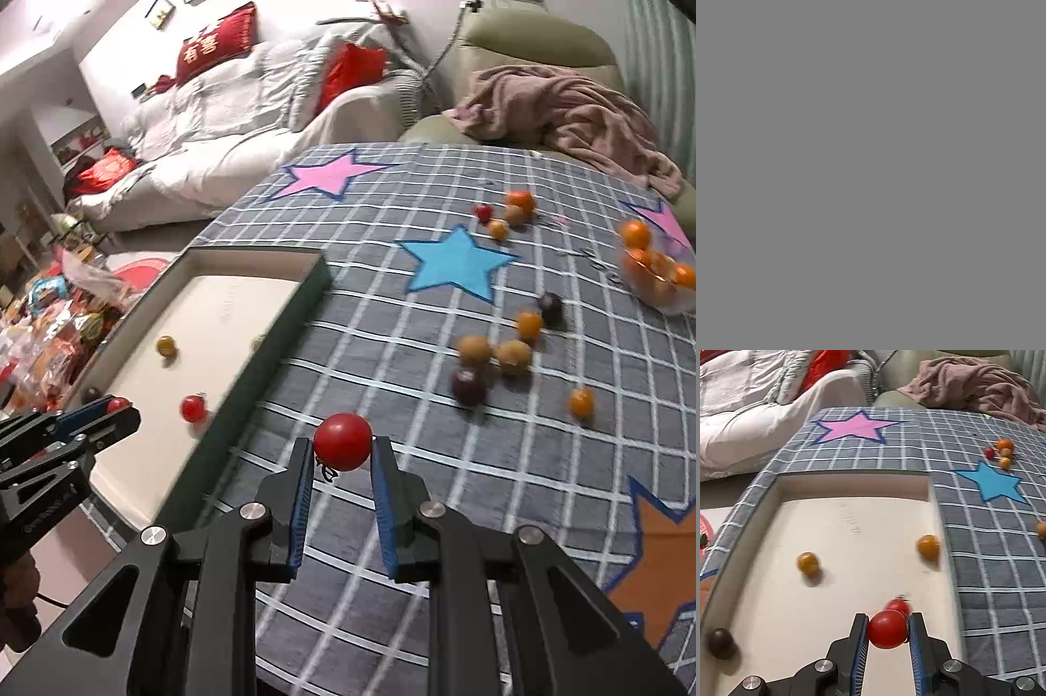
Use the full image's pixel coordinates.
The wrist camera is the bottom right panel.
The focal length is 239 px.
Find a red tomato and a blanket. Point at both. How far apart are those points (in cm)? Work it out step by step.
Red tomato: pixel (887, 628), depth ≈ 10.9 cm
Blanket: pixel (980, 379), depth ≈ 76.4 cm
Difference across the image ≈ 90.0 cm
Depth difference = 76.4 - 10.9 = 65.5 cm
Straight-line distance = sqrt(difference across the image^2 + depth difference^2) = sqrt(90.0^2 + 65.5^2) = 111.3 cm
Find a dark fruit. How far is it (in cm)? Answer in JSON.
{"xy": [718, 642], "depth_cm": 15.1}
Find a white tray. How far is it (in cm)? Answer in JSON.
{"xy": [855, 487], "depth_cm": 29.8}
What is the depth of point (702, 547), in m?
0.49
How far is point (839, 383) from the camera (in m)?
0.75
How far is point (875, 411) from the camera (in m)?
0.55
